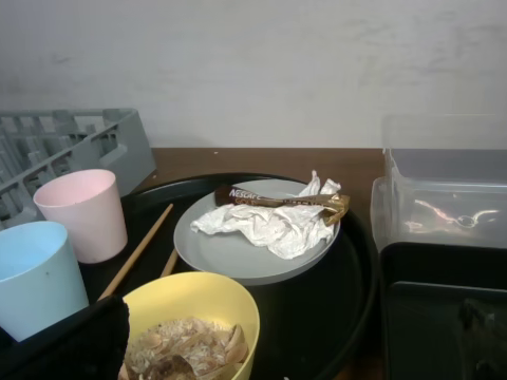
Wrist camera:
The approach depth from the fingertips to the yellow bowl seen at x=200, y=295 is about 15.1 cm.
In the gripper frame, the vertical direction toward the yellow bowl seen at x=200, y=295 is down.
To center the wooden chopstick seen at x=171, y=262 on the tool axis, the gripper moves 12.7 cm left and 15.0 cm down.
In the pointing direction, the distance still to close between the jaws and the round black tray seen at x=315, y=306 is 16.4 cm.
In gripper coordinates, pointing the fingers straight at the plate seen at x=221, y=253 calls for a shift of 7.7 cm left and 14.9 cm down.
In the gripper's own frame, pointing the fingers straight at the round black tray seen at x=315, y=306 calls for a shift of 2.2 cm right and 15.2 cm down.
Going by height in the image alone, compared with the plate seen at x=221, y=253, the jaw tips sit lower.
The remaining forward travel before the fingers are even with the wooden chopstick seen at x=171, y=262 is 22.6 cm.
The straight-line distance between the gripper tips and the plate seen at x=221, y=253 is 29.3 cm.
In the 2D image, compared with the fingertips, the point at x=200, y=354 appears lower.
